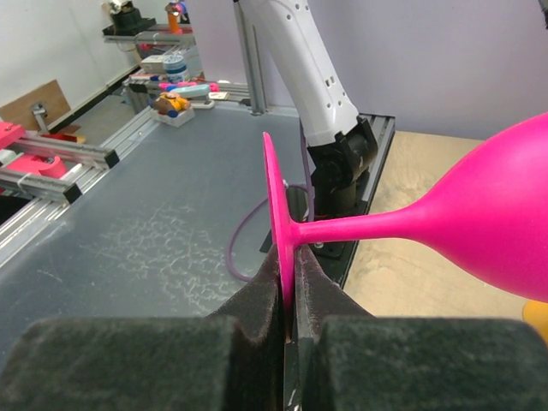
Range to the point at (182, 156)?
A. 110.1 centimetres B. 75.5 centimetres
B. 75.5 centimetres
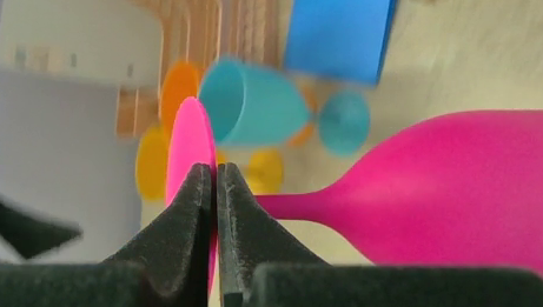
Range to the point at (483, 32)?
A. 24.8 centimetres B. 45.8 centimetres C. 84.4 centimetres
B. 45.8 centimetres
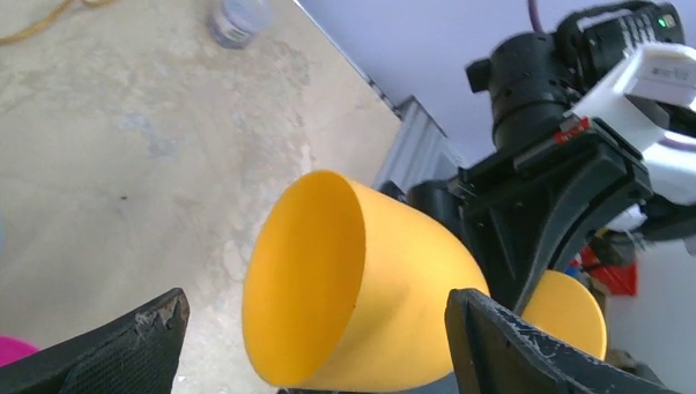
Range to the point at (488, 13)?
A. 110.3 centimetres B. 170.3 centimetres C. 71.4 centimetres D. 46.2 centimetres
C. 71.4 centimetres
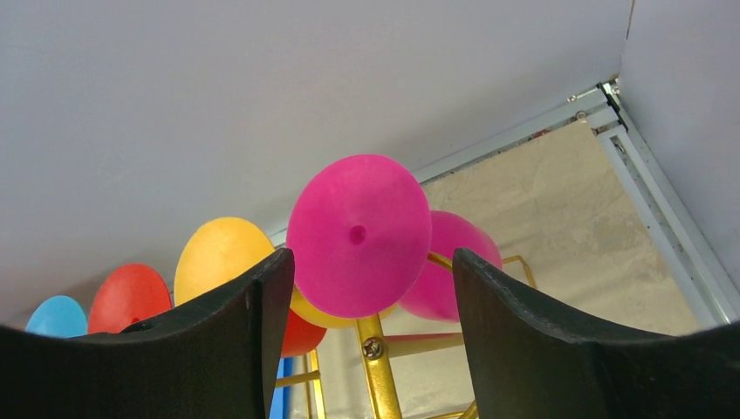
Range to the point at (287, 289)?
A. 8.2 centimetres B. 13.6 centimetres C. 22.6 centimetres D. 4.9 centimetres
B. 13.6 centimetres
